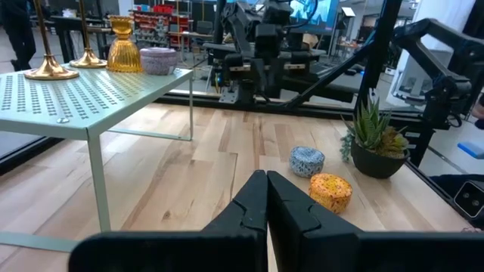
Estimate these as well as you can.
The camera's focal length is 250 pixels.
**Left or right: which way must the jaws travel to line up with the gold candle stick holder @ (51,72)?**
Left

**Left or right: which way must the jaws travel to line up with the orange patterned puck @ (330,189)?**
Right

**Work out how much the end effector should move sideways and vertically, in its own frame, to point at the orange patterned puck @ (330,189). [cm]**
Right by 11.6 cm; down by 14.0 cm

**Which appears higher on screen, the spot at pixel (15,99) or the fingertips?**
The spot at pixel (15,99)

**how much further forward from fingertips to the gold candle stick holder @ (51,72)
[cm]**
~28.8 cm

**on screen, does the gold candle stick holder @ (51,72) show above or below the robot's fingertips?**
Above

